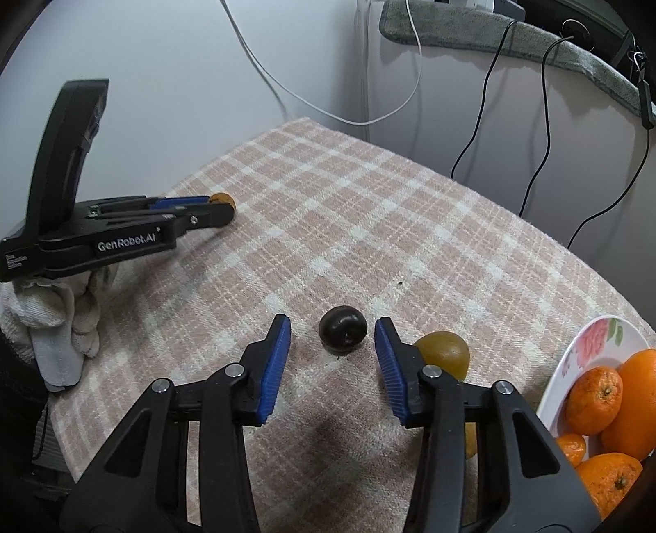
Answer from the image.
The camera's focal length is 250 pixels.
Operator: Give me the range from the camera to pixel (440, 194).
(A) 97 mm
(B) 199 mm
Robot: B
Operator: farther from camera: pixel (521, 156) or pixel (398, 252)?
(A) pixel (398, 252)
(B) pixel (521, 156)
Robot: B
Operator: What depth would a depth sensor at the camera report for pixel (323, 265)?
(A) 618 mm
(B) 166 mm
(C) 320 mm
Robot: B
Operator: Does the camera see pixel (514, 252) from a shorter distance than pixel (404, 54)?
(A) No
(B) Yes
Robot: B
